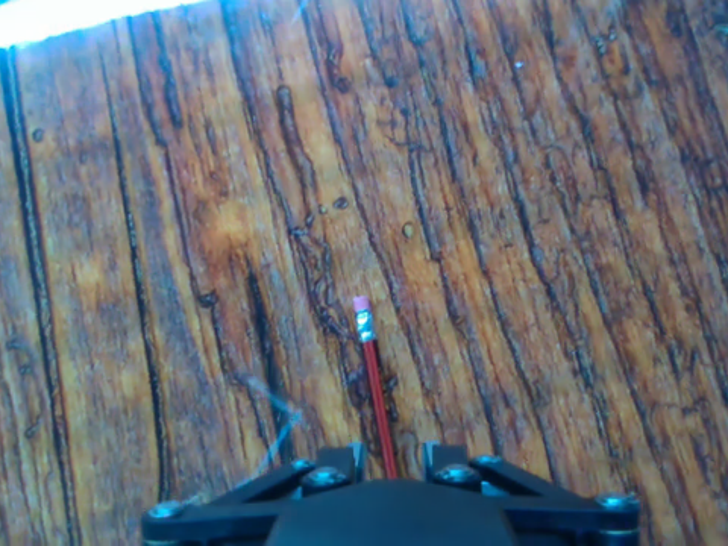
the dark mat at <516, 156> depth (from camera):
Not found
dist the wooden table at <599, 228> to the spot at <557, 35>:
0.092 m
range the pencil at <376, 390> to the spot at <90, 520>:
0.137 m
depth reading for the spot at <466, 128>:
0.314 m
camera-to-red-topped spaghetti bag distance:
Not in view
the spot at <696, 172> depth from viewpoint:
0.308 m
